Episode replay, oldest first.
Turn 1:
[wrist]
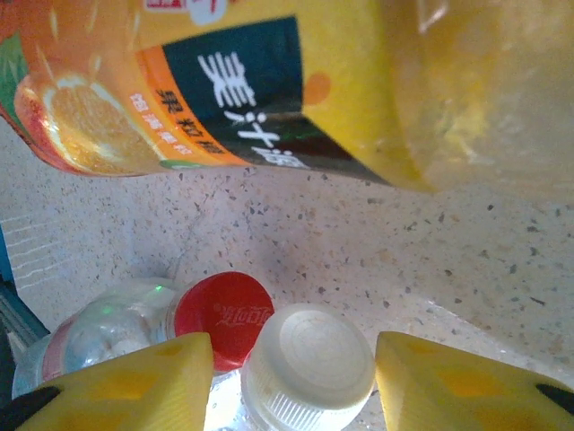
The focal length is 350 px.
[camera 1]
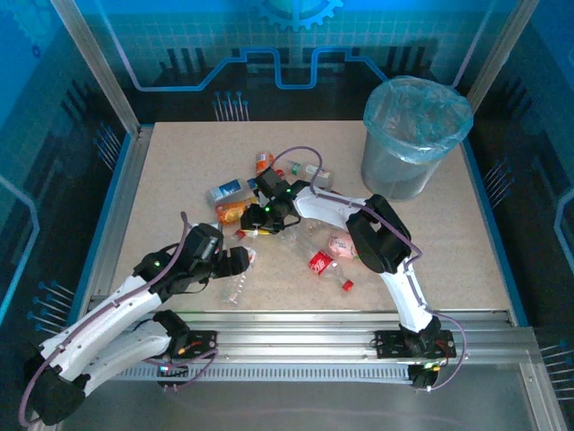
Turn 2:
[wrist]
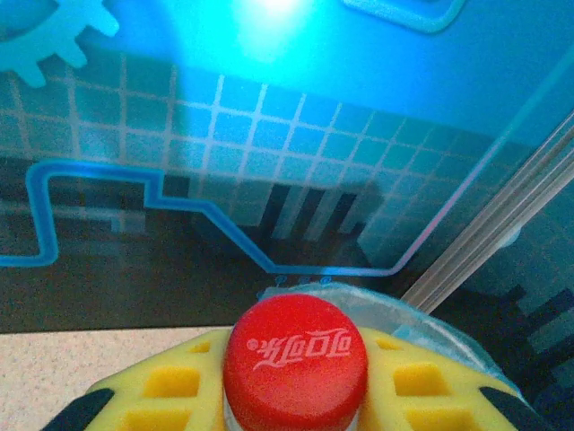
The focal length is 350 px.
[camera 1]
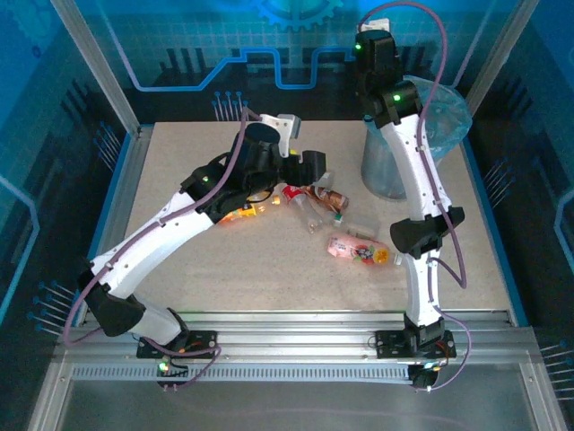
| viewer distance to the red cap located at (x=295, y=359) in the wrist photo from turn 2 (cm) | 7.4 |
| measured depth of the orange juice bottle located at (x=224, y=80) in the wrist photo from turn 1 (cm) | 5.0 |
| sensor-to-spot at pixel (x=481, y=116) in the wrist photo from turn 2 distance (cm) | 37.3 |
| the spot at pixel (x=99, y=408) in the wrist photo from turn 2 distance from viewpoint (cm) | 5.7 |
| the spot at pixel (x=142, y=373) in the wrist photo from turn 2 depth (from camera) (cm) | 6.9 |
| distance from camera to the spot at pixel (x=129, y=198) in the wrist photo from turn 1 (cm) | 19.1 |
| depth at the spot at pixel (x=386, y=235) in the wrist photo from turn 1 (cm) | 10.6 |
